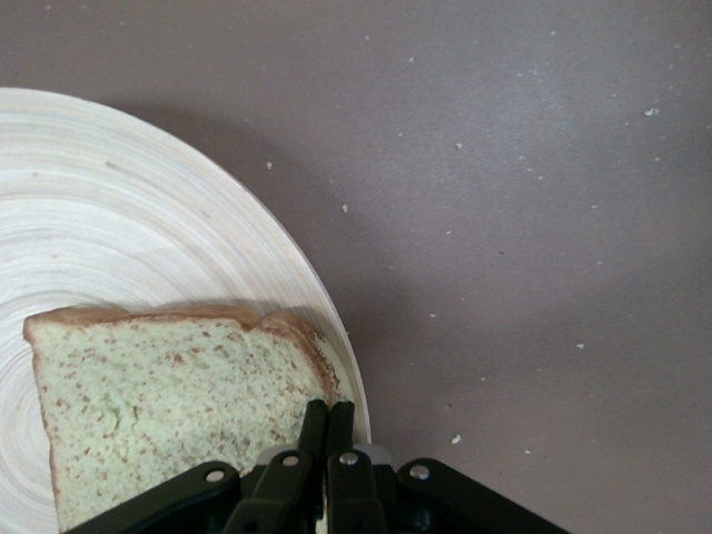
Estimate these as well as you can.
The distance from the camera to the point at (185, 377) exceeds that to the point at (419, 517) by 5.6 centimeters.
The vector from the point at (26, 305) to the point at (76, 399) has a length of 5.9 centimeters.
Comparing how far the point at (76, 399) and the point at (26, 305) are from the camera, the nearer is the point at (76, 399).
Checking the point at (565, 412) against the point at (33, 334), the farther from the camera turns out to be the point at (565, 412).
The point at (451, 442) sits 20.3 centimeters from the camera.
